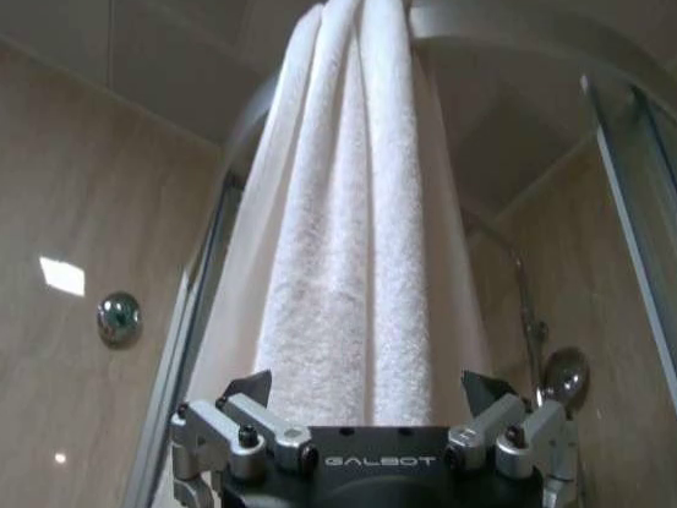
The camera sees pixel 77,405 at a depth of 85.8 centimeters.
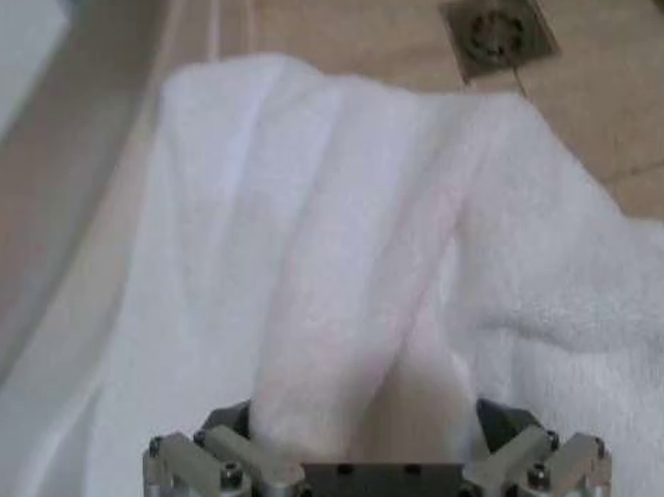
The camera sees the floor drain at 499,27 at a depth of 59.8 centimeters.
